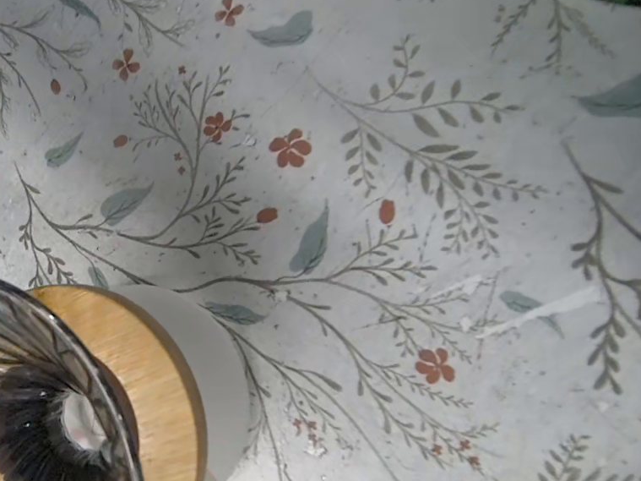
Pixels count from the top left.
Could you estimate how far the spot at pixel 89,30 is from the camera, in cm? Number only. 28.4
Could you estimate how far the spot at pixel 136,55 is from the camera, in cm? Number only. 28.2
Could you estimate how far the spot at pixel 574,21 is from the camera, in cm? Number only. 26.7
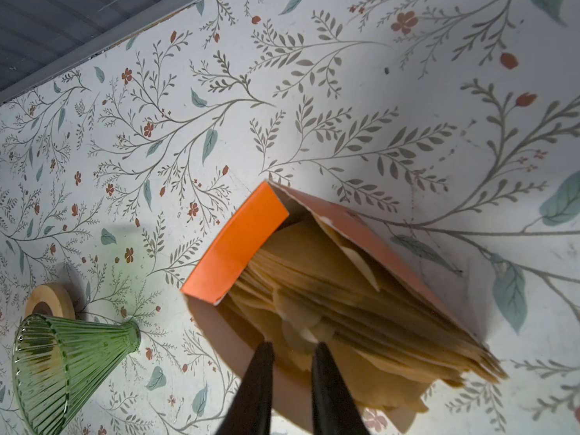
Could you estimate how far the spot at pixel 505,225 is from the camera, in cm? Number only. 14.7
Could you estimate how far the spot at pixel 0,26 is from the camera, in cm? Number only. 35.1
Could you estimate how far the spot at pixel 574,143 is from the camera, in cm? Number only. 13.4
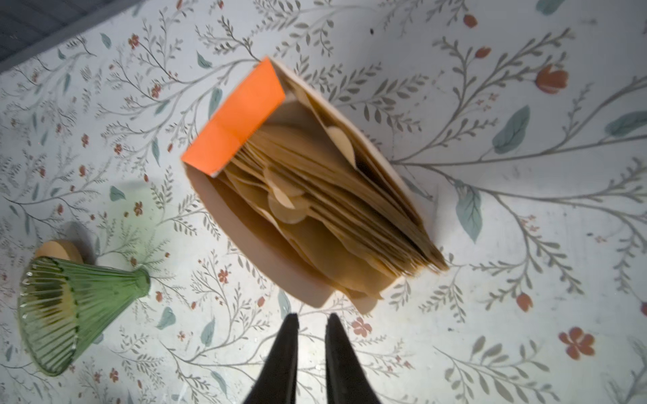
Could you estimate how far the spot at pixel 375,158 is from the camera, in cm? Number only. 9.0
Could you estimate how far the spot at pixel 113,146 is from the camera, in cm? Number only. 29.3
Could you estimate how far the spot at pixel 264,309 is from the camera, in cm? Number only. 21.0
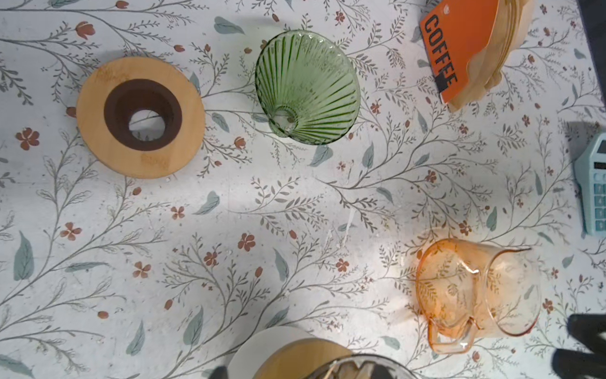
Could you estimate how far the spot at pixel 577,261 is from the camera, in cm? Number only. 47.5
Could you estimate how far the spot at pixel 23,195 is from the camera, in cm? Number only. 25.5
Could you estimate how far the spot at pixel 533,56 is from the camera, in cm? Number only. 52.9
